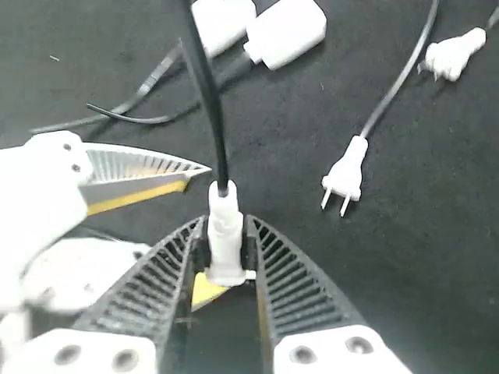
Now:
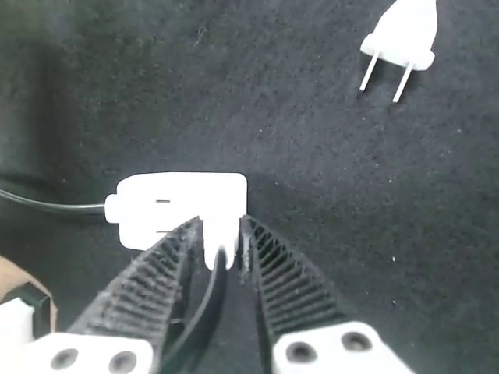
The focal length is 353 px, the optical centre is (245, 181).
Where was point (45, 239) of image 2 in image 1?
hidden
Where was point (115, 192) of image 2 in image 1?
hidden
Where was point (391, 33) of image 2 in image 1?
[336, 180]
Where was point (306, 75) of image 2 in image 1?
[292, 200]
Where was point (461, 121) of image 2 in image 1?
[383, 231]
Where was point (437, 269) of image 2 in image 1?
[379, 329]
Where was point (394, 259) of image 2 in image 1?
hidden
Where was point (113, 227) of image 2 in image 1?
hidden
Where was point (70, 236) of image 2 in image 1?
hidden
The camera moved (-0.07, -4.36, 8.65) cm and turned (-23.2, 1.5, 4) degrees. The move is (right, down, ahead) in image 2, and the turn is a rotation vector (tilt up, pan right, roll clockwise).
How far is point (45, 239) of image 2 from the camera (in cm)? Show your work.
Match in image 1: hidden, so can't triangulate
Depth by eye ≈ 16.2 cm
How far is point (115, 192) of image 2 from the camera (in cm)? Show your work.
Match in image 1: hidden, so can't triangulate
Depth by eye ≈ 15.4 cm
